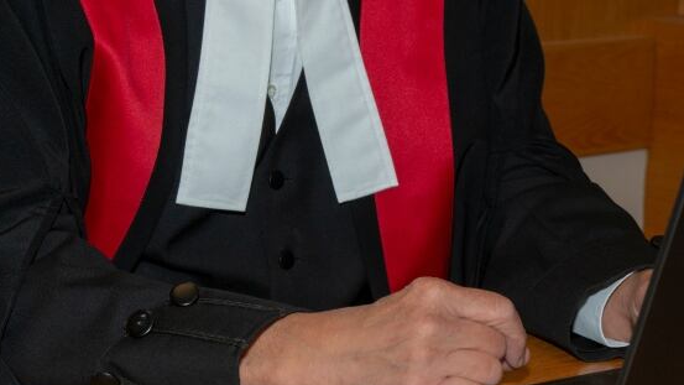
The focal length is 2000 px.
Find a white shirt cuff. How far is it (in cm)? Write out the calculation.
Position in the image: (594, 316)
Edges: (590, 339), (624, 276)
Size in pixels = √((624 − 590)² + (339 − 276)²) = 72 px
True size ≈ 4.2 cm
Depth = focal length × true size ÷ size in pixels = 2000 × 4.2 ÷ 72 = 116.7 cm
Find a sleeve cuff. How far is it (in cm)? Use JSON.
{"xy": [186, 358], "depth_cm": 108.7}
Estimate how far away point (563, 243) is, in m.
1.258
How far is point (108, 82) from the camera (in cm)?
121.7
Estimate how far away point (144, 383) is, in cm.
108.6
